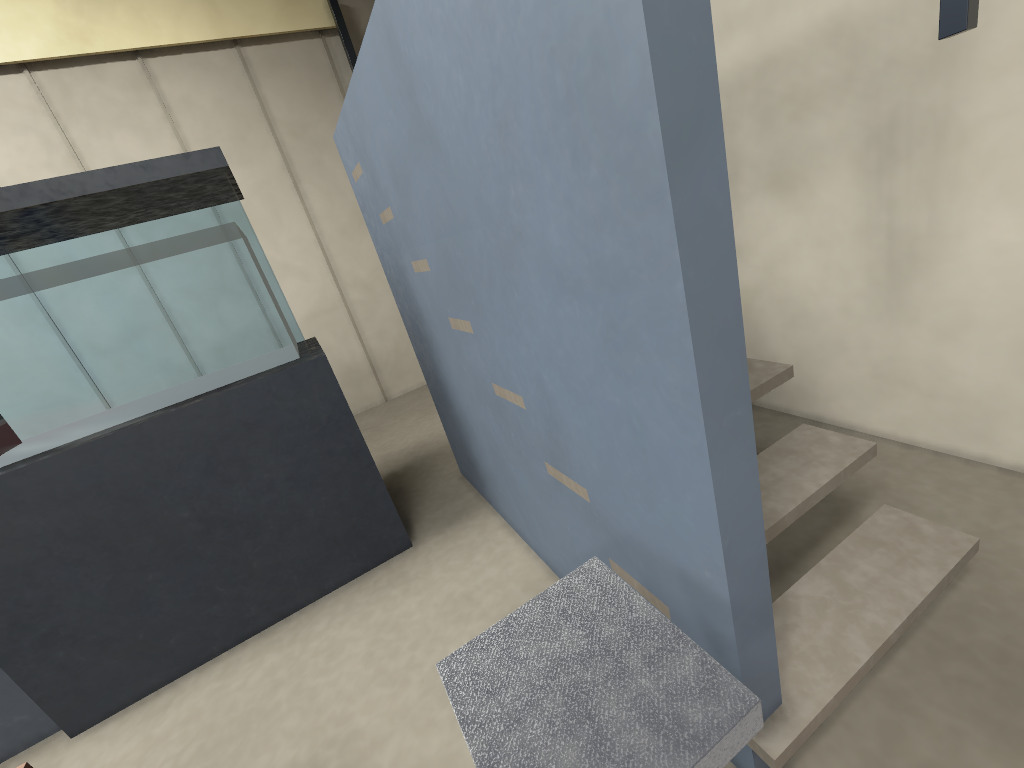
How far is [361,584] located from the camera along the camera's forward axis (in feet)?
6.12

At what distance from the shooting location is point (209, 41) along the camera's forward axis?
3.04m

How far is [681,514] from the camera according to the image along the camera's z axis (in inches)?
29.87

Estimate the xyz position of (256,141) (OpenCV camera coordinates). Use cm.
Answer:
(-191.8, -182.1, 329.7)

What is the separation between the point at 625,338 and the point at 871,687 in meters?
1.08

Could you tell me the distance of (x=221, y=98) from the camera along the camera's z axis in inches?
124.34

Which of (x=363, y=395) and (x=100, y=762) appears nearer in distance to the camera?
(x=100, y=762)

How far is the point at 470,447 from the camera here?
2003mm

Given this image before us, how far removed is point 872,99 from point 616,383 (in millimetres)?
1468

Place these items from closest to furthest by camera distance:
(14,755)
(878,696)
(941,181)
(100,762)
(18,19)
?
(878,696) < (941,181) < (100,762) < (14,755) < (18,19)

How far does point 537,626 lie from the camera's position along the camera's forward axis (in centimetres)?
69.6

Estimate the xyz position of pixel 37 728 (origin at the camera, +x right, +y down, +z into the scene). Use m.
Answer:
(-1.692, 1.229, 1.566)

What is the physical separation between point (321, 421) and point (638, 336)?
1.43 meters

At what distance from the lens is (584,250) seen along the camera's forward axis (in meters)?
0.70

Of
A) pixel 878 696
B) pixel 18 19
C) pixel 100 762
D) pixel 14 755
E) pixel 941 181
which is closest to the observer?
pixel 878 696

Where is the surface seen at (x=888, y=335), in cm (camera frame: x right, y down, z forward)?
(139.5, -18.0, 162.7)

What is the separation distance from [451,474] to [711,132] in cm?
222.5

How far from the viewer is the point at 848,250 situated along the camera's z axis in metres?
1.63

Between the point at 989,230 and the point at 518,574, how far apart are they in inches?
72.89

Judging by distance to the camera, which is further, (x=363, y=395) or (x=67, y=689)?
(x=363, y=395)

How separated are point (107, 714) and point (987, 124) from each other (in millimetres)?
3391

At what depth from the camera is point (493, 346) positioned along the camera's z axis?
1.22 meters

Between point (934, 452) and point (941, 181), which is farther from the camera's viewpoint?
point (934, 452)
